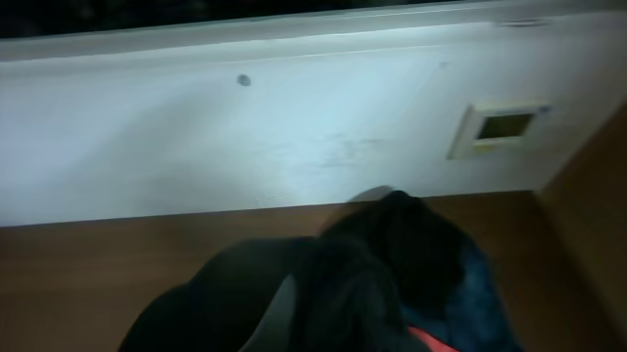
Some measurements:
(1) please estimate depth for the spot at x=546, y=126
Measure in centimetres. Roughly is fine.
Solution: About 53cm
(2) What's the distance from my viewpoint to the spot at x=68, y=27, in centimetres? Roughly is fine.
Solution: About 42cm
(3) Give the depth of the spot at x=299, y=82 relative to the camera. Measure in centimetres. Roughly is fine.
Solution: About 44cm
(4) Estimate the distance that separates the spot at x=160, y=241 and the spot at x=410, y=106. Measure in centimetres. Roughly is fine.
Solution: About 55cm
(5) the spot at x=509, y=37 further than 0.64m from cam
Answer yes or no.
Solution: No
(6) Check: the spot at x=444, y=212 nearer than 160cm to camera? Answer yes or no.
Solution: Yes
